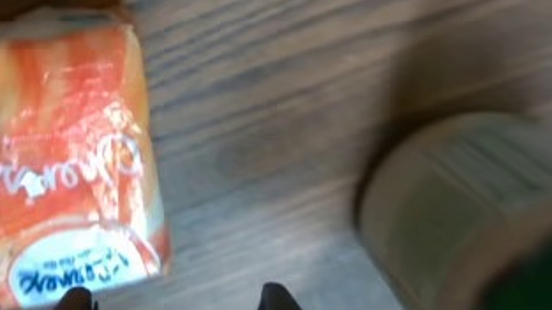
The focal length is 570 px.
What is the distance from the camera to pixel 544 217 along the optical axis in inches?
5.54

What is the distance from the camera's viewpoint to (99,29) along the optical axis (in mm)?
126

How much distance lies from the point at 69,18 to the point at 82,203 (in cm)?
4.6

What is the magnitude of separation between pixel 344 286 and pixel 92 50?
129 millimetres

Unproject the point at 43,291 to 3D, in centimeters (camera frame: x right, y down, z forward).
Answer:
(-6.2, 3.7, 14.8)

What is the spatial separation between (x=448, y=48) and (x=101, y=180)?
109mm

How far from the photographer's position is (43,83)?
0.407 feet

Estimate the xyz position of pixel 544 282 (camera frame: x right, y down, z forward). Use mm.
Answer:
(53, 26, 130)

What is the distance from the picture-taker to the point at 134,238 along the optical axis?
149 millimetres

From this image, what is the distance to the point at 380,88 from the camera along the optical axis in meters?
0.179

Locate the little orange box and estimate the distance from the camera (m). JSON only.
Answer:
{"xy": [50, 157], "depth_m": 0.131}

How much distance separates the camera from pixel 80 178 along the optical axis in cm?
13.6

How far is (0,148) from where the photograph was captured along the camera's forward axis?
127 millimetres

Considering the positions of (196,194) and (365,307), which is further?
(365,307)

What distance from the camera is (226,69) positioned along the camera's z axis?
6.43 inches

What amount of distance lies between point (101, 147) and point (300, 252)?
0.293 feet

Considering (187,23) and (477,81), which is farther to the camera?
(477,81)

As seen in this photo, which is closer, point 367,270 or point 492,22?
point 492,22
